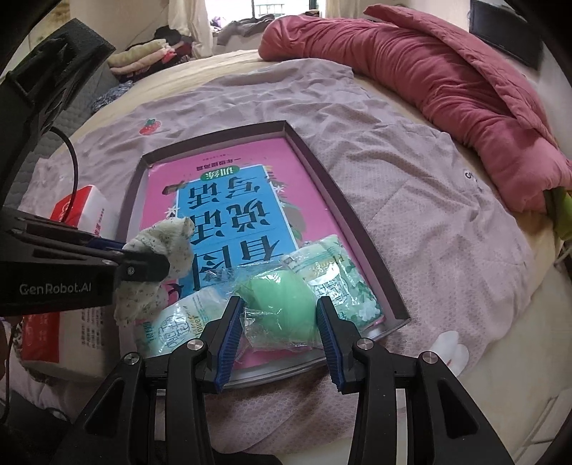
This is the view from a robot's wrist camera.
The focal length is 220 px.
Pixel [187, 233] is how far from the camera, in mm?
143
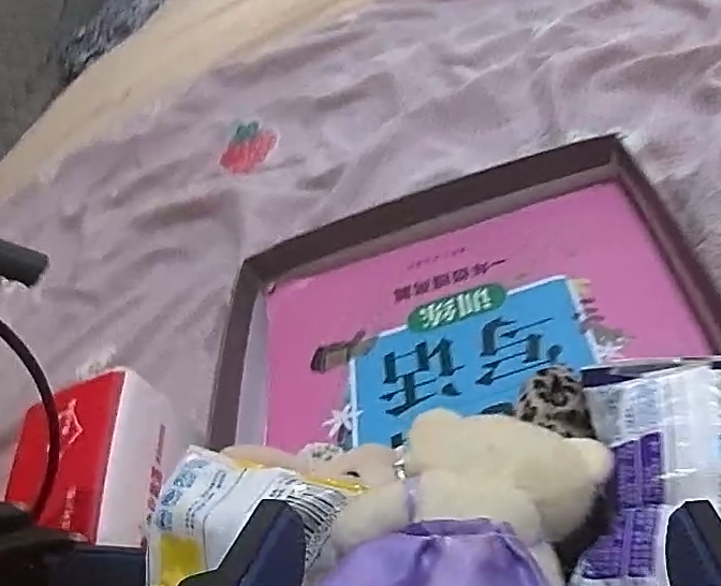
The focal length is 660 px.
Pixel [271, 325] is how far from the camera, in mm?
374
